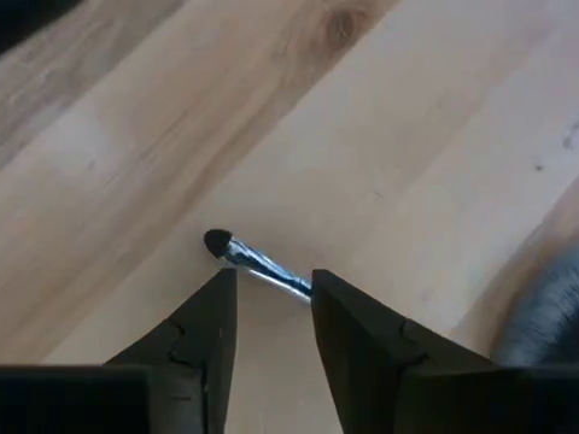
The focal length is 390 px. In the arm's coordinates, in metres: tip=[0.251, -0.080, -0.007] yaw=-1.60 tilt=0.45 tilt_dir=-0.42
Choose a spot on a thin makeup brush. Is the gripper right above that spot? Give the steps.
Thin makeup brush: pixel (257, 262)
Where the gripper would land: (269, 285)
Offset right in the image ≈ -0.004 m
Offset up in the image ≈ 0.007 m
Image right, in the arm's axes = (cos(yaw), sin(yaw)) = (cos(-1.60), sin(-1.60)) = (-0.029, -1.000)
Image up, in the arm's axes = (-sin(yaw), cos(yaw)) = (1.000, -0.029)
Move = offset right * image right + offset up * image up = -0.004 * (-0.029, -1.000) + 0.007 * (1.000, -0.029) = (0.007, 0.004) m
Goal = tip + move = (0.251, -0.080) + (0.007, 0.004) = (0.258, -0.076) m
Length of the move = sqrt(0.007^2 + 0.004^2) = 0.008 m
Lined up (within 0.02 m)? 0.008 < 0.02, so yes
